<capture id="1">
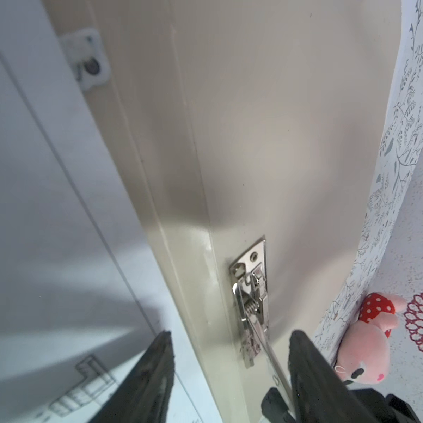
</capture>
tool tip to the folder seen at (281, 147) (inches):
3.6
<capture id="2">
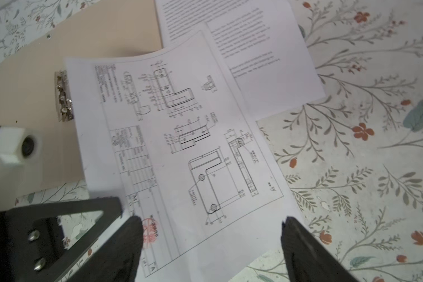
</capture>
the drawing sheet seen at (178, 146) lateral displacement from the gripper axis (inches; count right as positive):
-1.5
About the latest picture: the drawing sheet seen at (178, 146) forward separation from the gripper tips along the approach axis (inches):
5.0
